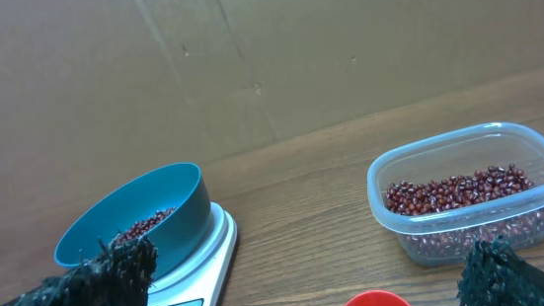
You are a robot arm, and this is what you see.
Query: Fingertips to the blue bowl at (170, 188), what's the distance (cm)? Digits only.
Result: 40.3
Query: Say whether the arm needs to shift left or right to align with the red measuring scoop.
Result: right
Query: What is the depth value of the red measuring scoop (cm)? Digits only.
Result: 24.5
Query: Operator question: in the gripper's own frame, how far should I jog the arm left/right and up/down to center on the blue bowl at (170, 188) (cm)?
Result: 20.1 left and 17.6 down
